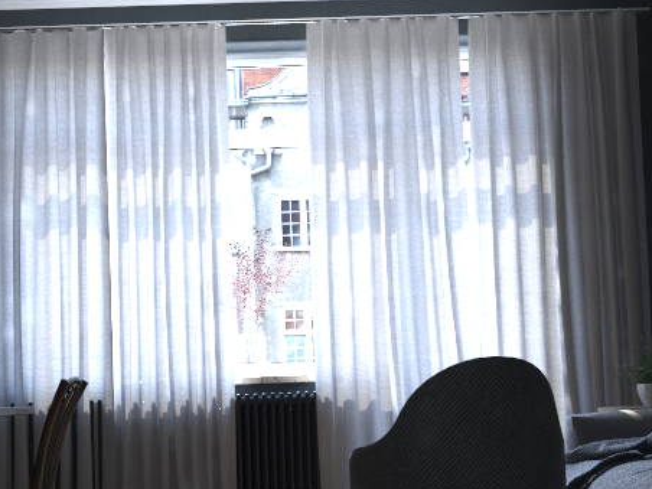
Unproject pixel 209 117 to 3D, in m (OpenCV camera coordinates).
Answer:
(-0.63, -0.69, 7.00)

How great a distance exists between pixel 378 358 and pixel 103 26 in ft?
7.74

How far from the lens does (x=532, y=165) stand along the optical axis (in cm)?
698

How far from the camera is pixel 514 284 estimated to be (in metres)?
6.91

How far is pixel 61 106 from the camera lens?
23.2 ft

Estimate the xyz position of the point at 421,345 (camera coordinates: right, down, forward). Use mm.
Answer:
(514, 541, 6814)

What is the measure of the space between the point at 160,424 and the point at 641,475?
3.05m

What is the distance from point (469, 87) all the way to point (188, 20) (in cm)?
163

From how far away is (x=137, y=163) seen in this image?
6.98 meters

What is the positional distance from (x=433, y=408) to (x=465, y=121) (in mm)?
4195

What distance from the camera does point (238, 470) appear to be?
6843mm

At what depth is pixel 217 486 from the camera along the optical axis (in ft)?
22.4

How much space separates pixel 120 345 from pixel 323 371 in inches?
43.0

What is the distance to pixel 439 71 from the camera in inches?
276

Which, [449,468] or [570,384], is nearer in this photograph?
[449,468]

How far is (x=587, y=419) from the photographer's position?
5.66 meters

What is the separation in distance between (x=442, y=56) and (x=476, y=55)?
0.67 ft

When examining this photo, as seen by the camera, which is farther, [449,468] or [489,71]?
[489,71]

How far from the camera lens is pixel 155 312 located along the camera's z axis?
691 centimetres

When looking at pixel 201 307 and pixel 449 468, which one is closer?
pixel 449 468

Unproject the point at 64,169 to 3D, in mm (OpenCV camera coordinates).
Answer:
(-1418, -405, 7035)
